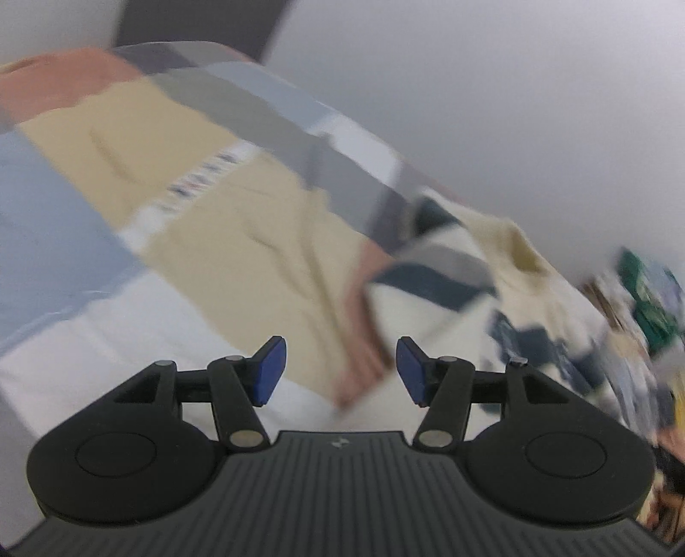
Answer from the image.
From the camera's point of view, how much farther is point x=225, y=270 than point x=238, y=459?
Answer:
Roughly 21.0 cm
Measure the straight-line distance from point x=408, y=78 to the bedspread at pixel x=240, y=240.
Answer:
Roughly 96.5 cm
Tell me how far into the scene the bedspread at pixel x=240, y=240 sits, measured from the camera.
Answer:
Roughly 28.8 cm
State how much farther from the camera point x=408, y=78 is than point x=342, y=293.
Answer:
Roughly 65.1 cm
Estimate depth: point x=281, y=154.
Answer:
Roughly 42.7 cm
